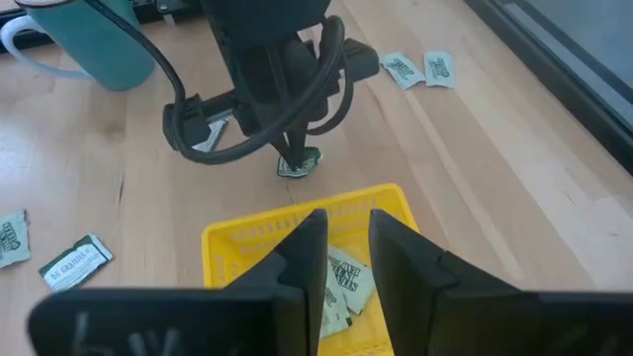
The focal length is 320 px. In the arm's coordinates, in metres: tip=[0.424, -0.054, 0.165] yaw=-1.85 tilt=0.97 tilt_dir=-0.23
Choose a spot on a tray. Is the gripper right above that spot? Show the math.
Tray: pixel (228, 248)
Spot straight below the gripper: (343, 322)
Gap right in the image ≈ -0.088 m
Gap up in the image ≈ 0.051 m
Image right, in the arm's axes = (cos(yaw), sin(yaw)) = (cos(-1.85), sin(-1.85)) = (-0.276, -0.961)
Image up, in the arm's axes = (-sin(yaw), cos(yaw)) = (0.961, -0.276)
Move = gap right · image right + gap up · image up = -0.088 · (-0.276, -0.961) + 0.051 · (0.961, -0.276) = (0.073, 0.070) m
Goal = tip + move = (0.424, -0.054) + (0.073, 0.070) = (0.497, 0.016) m
Length of the move = √(0.073² + 0.070²) = 0.101 m
Lined up (within 0.02 m)? 0.101 ≥ 0.02, so no
